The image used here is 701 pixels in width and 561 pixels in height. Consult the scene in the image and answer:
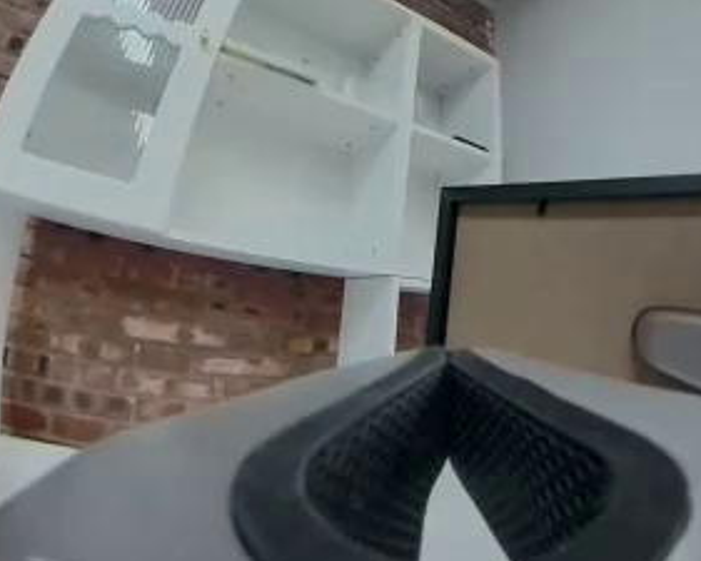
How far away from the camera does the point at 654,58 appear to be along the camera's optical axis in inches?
28.04

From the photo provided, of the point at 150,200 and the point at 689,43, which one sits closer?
the point at 150,200

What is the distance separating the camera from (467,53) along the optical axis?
0.852m

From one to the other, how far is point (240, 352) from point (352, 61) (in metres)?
0.814

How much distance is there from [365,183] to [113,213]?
51.7 centimetres

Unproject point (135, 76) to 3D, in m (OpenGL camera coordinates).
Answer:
(-0.357, 0.296, -0.525)

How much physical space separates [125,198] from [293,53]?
1.987 feet

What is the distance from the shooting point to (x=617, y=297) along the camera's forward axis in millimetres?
146

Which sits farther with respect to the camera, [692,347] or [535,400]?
[692,347]

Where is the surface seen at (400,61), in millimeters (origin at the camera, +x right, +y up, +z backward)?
(100, 516, -785)

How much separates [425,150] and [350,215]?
0.242 meters

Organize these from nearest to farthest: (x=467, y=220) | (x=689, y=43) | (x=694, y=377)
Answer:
1. (x=694, y=377)
2. (x=467, y=220)
3. (x=689, y=43)

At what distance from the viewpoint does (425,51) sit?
870 mm

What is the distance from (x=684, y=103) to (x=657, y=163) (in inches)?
7.33

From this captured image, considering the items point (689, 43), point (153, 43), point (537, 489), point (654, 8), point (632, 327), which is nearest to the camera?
point (537, 489)

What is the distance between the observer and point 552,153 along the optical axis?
1.071 metres

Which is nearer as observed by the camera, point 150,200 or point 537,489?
point 537,489

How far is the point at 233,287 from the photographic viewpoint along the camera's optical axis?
0.909 metres

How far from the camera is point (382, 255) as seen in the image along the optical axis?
744mm

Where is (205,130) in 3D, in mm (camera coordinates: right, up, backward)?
(-337, 317, -805)

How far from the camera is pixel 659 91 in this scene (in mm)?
714

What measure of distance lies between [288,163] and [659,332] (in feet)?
2.843

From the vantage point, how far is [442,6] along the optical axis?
122.2 cm
